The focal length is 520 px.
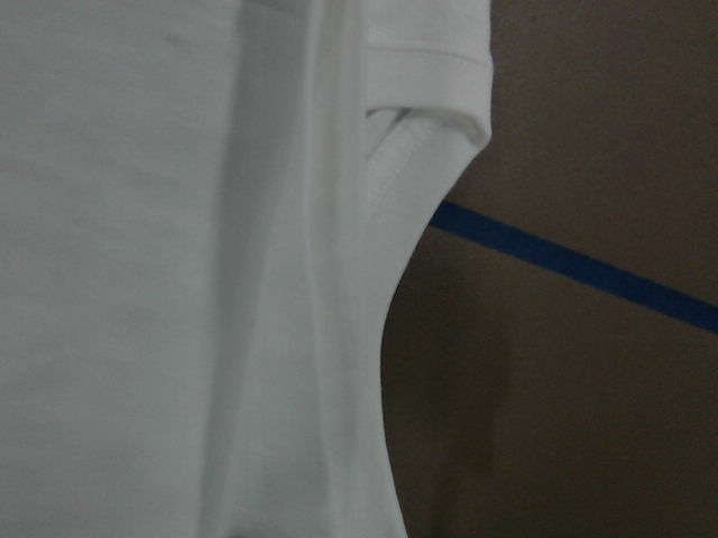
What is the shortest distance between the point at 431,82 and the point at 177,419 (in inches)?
5.08

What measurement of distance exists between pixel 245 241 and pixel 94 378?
56mm

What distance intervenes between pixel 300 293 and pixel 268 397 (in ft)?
0.109

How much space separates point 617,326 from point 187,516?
0.516 feet

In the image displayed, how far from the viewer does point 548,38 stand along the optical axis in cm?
18.2

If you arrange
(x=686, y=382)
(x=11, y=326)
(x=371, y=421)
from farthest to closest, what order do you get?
(x=686, y=382)
(x=371, y=421)
(x=11, y=326)

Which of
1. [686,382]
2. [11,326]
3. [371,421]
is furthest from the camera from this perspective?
[686,382]

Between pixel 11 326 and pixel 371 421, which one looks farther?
pixel 371 421

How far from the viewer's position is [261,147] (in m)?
0.154

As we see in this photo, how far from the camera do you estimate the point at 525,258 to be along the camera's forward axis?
180 millimetres

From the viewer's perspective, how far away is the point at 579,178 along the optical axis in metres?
0.185

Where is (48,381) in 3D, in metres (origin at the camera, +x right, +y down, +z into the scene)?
(-0.084, 0.031, 0.139)

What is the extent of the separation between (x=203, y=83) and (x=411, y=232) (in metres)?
0.076

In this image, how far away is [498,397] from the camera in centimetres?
17.7

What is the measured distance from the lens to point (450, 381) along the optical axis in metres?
0.173

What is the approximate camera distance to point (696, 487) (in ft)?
0.646

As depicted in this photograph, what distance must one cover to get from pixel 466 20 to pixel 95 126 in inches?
4.68

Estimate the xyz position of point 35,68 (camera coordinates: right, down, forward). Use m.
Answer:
(-0.088, -0.054, 0.140)

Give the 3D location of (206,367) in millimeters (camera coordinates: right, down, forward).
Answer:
(-45, 29, 152)

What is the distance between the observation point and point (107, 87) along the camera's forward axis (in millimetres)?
144

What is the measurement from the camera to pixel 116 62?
0.144 m

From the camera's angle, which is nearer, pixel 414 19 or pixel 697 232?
pixel 414 19

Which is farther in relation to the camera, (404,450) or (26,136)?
(404,450)
